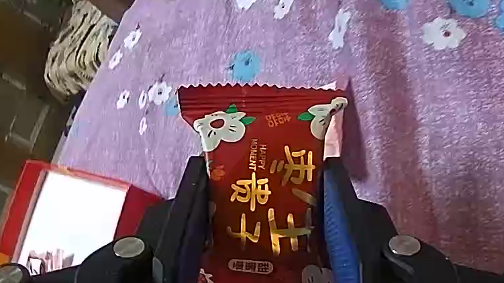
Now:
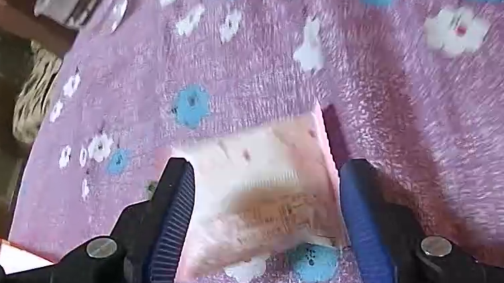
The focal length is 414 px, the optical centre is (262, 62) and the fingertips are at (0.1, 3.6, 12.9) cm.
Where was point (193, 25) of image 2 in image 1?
[252, 2]
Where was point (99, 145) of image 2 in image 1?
[159, 91]
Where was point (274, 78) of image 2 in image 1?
[313, 51]
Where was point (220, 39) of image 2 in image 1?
[273, 17]
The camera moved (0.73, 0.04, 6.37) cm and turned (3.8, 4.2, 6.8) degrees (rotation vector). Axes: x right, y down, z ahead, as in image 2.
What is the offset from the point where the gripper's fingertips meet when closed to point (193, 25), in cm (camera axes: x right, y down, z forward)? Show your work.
In image 1: (252, 2)
Lens distortion: small
Without the rotation = (252, 2) rotated by (-3.8, -4.2, -6.8) degrees = (216, 33)
Parallax in x = 216 - 193 = 23 px
Pixels from centre = 216 - 262 = -46 px
Depth = (focal length · move right - pixels from centre · move ahead) / parallax = (414 · 0.73 - (-46) · 6.37) / 23 = (302.22 - (-293.02)) / 23 = 595.24 / 23 = 25.9 cm
Right of the camera = (x - centre x) · depth / focal length = (193 - 262) · 25.9 / 414 = -4.3 cm
Down from the camera = (y - centre y) · depth / focal length = (25 - 62) · 25.9 / 414 = -2.3 cm
From the fingertips = (right, down, depth) - fingertips = (-4.3, -2.3, 25.9) - (0.1, 3.6, 12.9) = (-4.4, -5.9, 13.0) cm
Between the fingers? no
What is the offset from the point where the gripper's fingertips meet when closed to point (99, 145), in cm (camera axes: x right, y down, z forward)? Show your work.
In image 1: (159, 91)
Lens distortion: too large to triangulate
Estimated depth ≈ 28.2 cm
Right of the camera ≈ -11.9 cm
Down from the camera ≈ 6.1 cm
From the fingertips = (right, down, depth) - fingertips = (-11.9, 6.1, 28.2) - (0.1, 3.6, 12.9) = (-12.0, 2.5, 15.3) cm
Between the fingers? no
